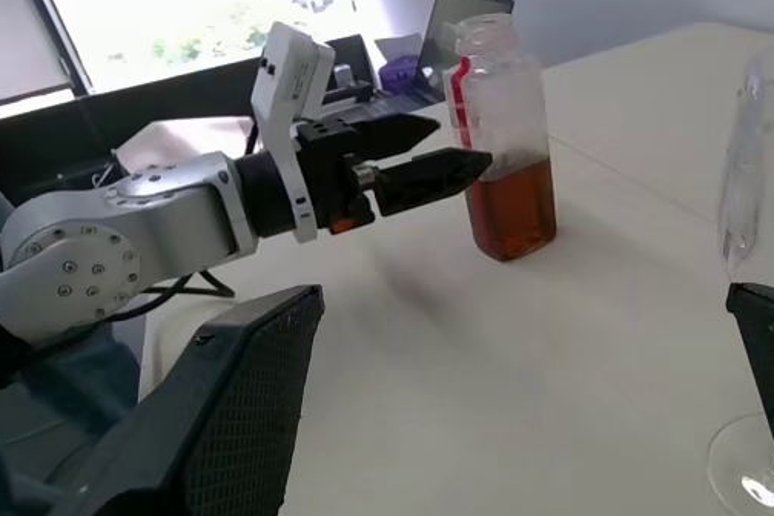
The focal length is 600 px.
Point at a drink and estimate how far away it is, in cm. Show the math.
Location: (512, 208)
Edge pixels: (474, 227), (552, 201)
Size in the image = √((552 − 474)² + (227 − 201)²) = 82 px
Real size ≈ 5.7 cm
Depth = focal length × real size ÷ size in the image = 600 × 5.7 ÷ 82 = 41.7 cm
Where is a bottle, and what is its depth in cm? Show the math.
Location: (495, 92)
Edge pixels: (484, 15), (518, 257)
Size in the image = √((518 − 484)² + (257 − 15)²) = 244 px
Real size ≈ 15.8 cm
Depth = focal length × real size ÷ size in the image = 600 × 15.8 ÷ 244 = 38.9 cm
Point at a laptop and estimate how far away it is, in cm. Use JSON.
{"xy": [453, 5], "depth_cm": 91.6}
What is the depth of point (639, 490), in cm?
24.8
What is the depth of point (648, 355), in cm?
31.1
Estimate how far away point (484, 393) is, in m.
0.313
